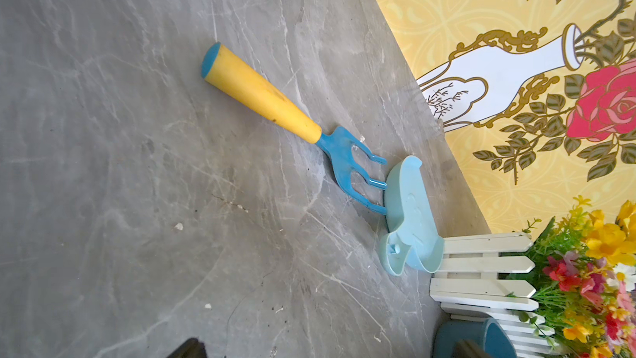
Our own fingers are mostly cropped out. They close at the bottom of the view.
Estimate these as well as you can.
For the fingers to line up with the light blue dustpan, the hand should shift 126 mm to the right.
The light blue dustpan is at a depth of 364 mm.
